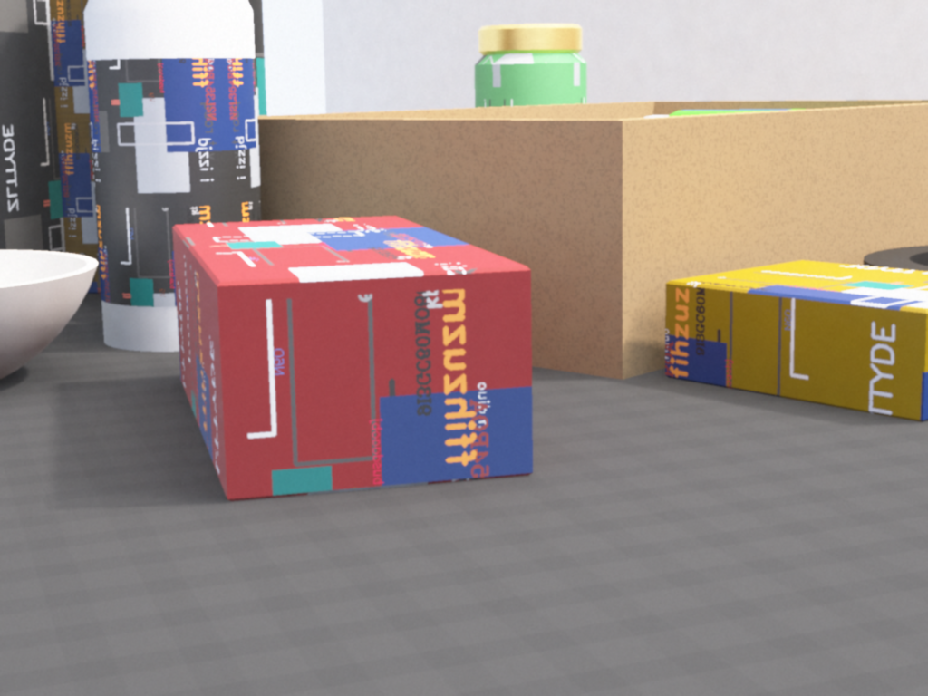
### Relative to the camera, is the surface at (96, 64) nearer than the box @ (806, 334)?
No.

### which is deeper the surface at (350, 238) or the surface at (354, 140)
surface at (354, 140)

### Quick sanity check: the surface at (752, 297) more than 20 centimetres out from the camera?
Yes.

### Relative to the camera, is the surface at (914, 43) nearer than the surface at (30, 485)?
No.

